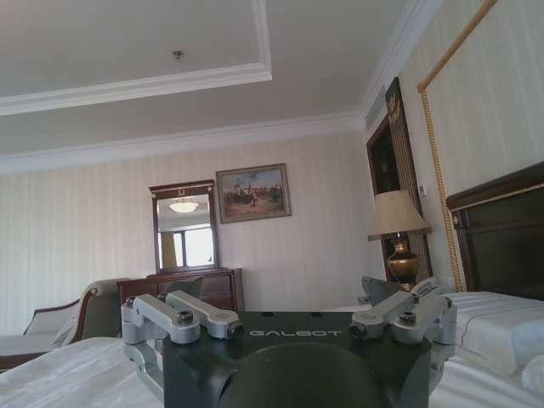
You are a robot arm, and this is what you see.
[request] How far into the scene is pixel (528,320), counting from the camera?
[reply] 983 millimeters
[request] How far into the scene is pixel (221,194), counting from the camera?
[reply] 3618 millimeters
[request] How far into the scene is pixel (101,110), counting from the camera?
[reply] 3019 millimeters
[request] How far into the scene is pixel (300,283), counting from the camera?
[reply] 3434 millimeters
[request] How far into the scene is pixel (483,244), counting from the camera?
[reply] 1587 millimeters
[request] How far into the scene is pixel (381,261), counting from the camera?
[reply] 3411 millimeters
